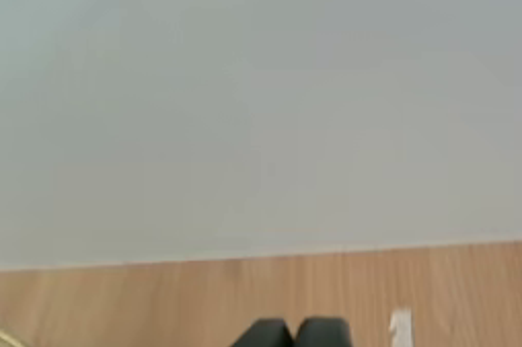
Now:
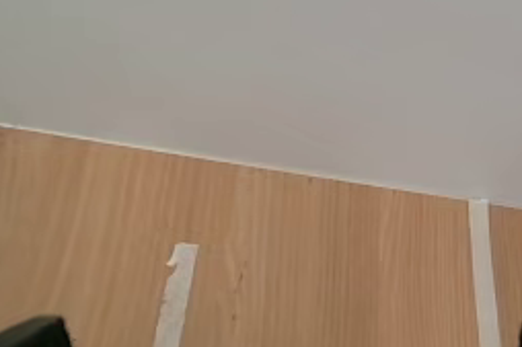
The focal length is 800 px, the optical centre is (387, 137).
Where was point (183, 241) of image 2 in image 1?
[397, 310]
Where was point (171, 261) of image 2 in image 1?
[391, 326]
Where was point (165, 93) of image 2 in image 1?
[357, 193]
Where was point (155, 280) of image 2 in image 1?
[382, 342]
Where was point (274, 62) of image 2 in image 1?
[436, 142]
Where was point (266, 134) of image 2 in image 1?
[444, 210]
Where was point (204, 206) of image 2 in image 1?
[408, 281]
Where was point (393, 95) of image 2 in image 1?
out of view
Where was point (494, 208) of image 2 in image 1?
out of view
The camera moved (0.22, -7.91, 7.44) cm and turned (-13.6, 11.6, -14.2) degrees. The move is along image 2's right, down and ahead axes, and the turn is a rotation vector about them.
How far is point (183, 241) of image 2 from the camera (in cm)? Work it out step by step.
Match in image 1: (397, 310)
Lens distortion: small
Corrected for the turn = (397, 310) rotated by (13.6, -11.6, 14.2) degrees = (216, 97)
Parallax in y = 97 − 241 = -144 px
Pixels from centre = 97 − 137 = -40 px
Depth = (focal length × move down − pixels from centre × move ahead) / parallax = (800 × (-7.91) − (-40) × 7.44) / (-144) = (-6328 − (-297.6)) / (-144) = -6030.4 / (-144) = 41.9 cm
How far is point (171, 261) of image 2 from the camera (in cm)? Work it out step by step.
Match in image 1: (391, 326)
Lens distortion: small
Corrected for the turn = (391, 326) rotated by (13.6, -11.6, 14.2) degrees = (207, 111)
Parallax in y = 111 − 261 = -150 px
Pixels from centre = 111 − 137 = -26 px
Depth = (focal length × move down − pixels from centre × move ahead) / parallax = (800 × (-7.91) − (-26) × 7.44) / (-150) = (-6328 − (-193.44)) / (-150) = -6134.56 / (-150) = 40.9 cm
